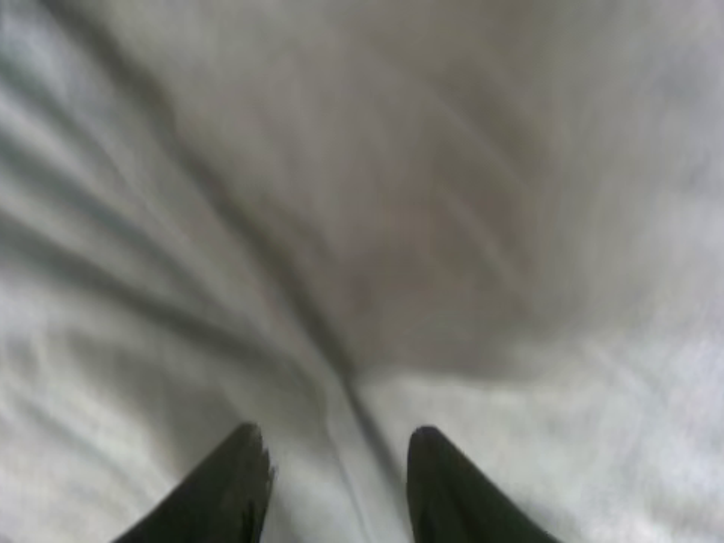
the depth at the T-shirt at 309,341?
~12 centimetres.
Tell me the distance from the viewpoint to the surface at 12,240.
~12 centimetres.
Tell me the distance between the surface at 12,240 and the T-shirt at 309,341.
~8 centimetres.
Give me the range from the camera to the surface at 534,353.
~12 centimetres.
